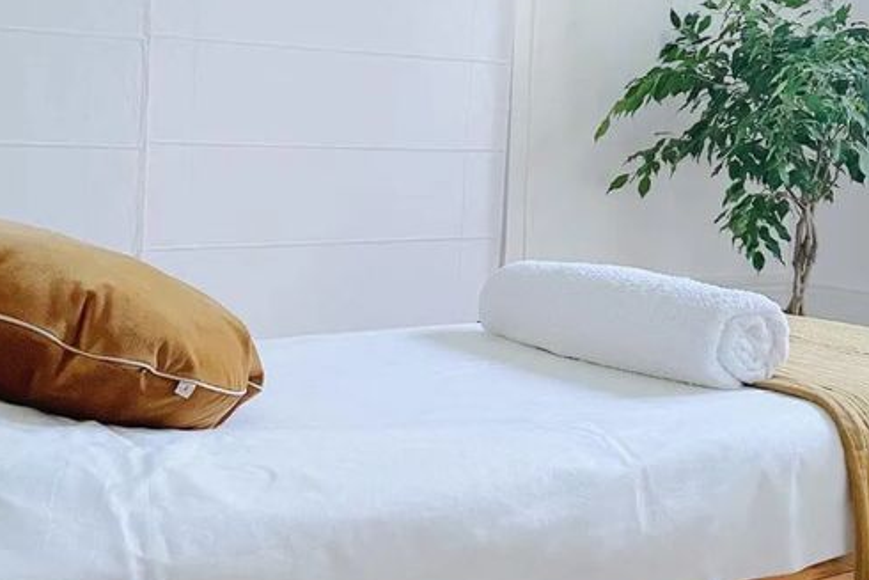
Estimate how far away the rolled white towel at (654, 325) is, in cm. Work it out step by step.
Edges: (482, 290), (788, 352)
Physical size ≈ 39.0 cm
Apparent size = √((788 − 482)² + (352 − 290)²) = 312 px
Focal length ≈ 1380 px
Distance = focal length × physical size ÷ apparent size = 1380 × 39.0 ÷ 312 = 172.5 cm
